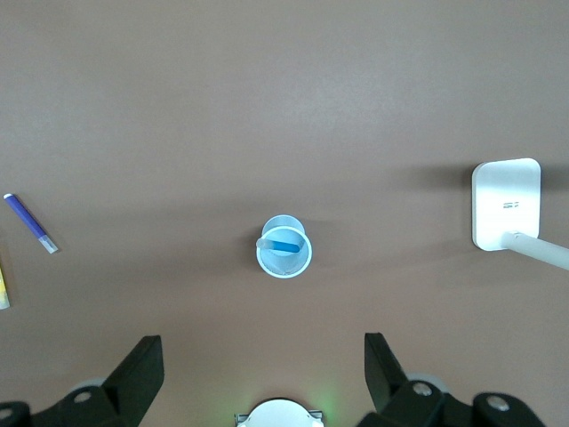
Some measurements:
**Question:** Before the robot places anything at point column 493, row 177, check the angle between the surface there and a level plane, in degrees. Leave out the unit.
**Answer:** 4

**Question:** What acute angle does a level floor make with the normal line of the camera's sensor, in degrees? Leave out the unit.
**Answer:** 78

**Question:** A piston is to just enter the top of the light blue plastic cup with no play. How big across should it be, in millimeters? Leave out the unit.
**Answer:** 81

